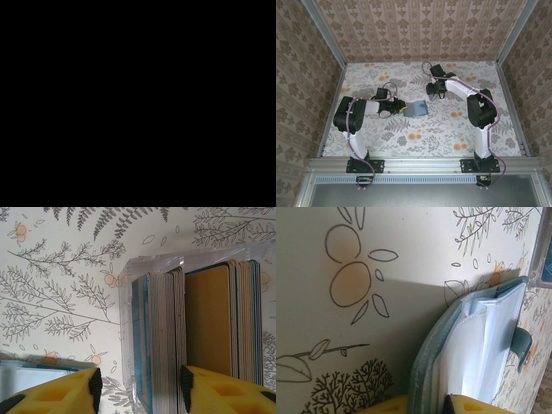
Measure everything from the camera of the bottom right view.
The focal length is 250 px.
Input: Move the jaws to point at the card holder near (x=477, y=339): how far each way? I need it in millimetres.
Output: Go 23 millimeters right and 4 millimeters up.
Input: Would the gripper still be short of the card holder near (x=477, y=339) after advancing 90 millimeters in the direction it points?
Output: no
